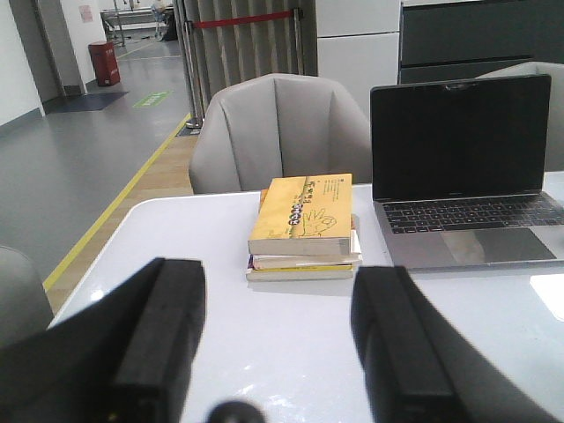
**Question:** The spot at pixel (354,145) closer than 65in to the lens? Yes or no?
**Answer:** Yes.

**Question:** Tell me: the spot at pixel (515,240) or the spot at pixel (6,356), which is nearer the camera?
**Answer:** The spot at pixel (6,356).

**Question:** How do the spot at pixel (428,327) and the spot at pixel (478,234) compare, which is closer to the camera?
**Answer:** The spot at pixel (428,327).

**Question:** What distance separates the spot at pixel (518,343) from the camera?
**Answer:** Around 19.3in.

**Question:** How much distance separates the camera from the spot at pixel (35,224)?
**Answer:** Around 95.7in.

**Question:** If you measured straight from the spot at pixel (518,343) to the spot at pixel (515,240) with a ruler, what would you get?
**Answer:** Around 8.2in.

